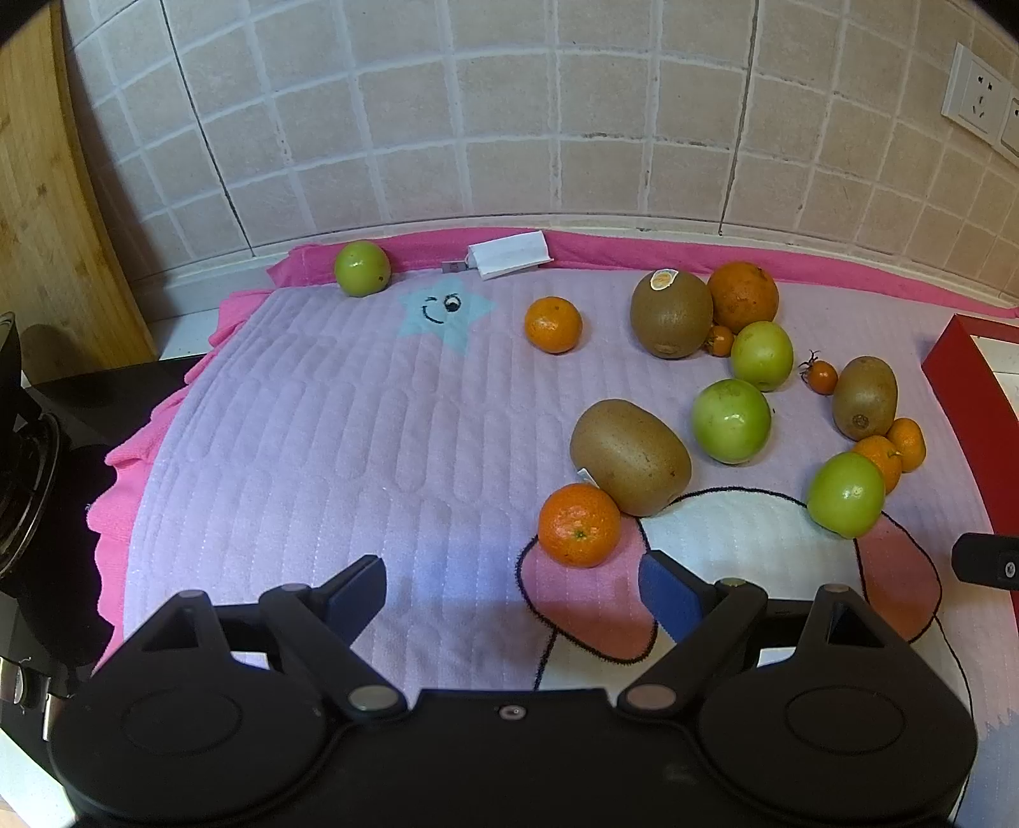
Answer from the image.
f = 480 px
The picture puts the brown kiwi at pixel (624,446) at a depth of 234 mm.
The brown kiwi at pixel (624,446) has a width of 64 mm.
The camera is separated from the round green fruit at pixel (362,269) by 348 mm.
